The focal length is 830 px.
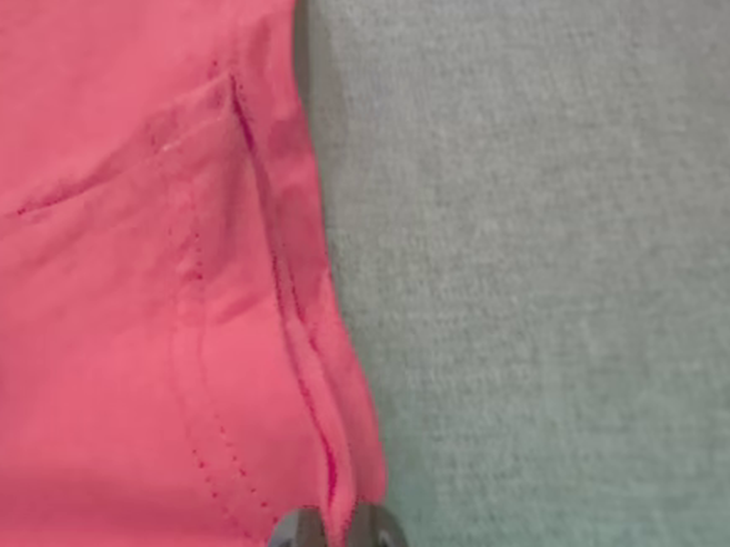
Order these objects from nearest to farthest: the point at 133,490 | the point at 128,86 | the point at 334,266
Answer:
the point at 133,490
the point at 334,266
the point at 128,86

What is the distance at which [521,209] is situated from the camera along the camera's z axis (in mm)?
159

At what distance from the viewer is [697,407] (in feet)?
0.425

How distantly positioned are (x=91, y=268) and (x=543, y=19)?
11.4 cm

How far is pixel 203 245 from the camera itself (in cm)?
14.8

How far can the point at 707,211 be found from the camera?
0.155 m

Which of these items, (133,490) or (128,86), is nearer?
(133,490)

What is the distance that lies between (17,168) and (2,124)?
0.017 m

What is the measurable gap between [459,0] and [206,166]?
0.263 ft

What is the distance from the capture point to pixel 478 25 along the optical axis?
0.655ft

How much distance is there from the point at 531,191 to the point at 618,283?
1.04 inches

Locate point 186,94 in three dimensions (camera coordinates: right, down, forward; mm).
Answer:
(-36, -35, 177)

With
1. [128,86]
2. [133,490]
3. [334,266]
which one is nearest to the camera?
[133,490]

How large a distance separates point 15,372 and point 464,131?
0.321 ft

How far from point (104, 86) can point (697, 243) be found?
0.126m

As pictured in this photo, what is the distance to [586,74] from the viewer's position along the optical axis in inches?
7.25

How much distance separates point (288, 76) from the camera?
0.180 metres

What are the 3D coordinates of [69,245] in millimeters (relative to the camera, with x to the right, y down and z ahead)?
(-54, -5, 153)

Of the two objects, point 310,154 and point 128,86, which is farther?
point 128,86

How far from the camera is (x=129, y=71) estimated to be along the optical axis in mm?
190

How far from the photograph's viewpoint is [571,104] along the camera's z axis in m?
0.178

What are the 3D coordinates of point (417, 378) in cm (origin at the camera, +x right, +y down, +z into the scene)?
(0.9, 1.7, 13.7)

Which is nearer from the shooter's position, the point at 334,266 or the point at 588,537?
the point at 588,537
